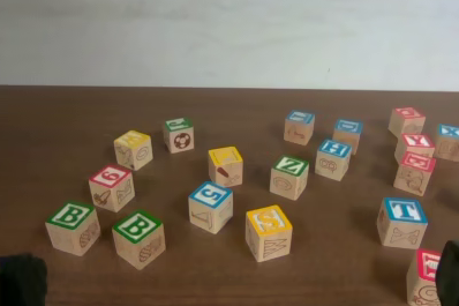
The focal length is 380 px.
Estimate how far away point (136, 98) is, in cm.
59.2
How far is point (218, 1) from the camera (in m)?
0.558
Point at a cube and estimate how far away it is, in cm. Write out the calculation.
Location: (74, 230)
Opposite edges: (54, 247), (93, 208)
Size in the image = sqrt((93 - 54)^2 + (247 - 208)^2) = 55 px
Real size ≈ 4.7 cm
Distance from the camera = focal length * real size / size in the image = 380 * 4.7 / 55 = 32.5 cm
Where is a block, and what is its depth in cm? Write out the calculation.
Location: (138, 231)
Opposite edges: (117, 254), (161, 223)
Size in the image = sqrt((161 - 117)^2 + (254 - 223)^2) = 54 px
Real size ≈ 4.6 cm
Distance from the camera = focal length * real size / size in the image = 380 * 4.6 / 54 = 32.4 cm
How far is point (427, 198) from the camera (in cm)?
38.2
